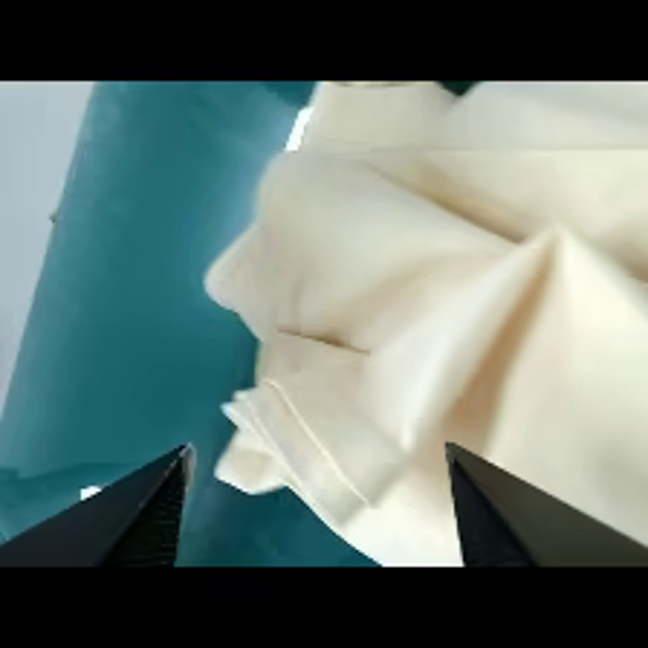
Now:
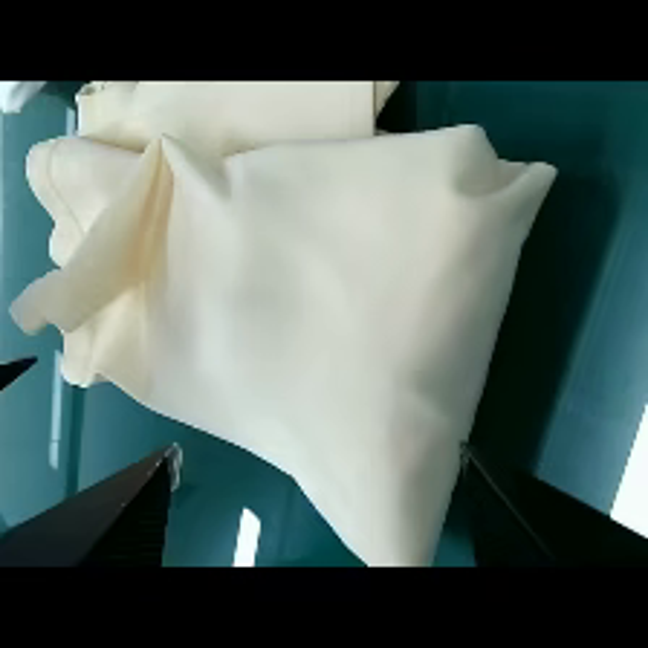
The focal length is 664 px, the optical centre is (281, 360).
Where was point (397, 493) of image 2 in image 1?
out of view
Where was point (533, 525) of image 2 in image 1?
on the gripper
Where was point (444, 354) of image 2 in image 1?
out of view
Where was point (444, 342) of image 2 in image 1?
out of view
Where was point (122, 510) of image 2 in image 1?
on the gripper
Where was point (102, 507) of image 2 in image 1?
on the gripper
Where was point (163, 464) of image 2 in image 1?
on the gripper
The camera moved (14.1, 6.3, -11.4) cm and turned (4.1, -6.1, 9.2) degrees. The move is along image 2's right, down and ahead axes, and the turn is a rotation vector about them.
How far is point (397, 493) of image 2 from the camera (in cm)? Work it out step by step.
Same point in image 1: out of view, so can't triangulate
Depth by eye ≈ 21.9 cm
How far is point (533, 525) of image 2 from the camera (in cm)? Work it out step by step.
Same point in image 1: it moves with the camera, so can't triangulate
Depth by eye ≈ 12.2 cm
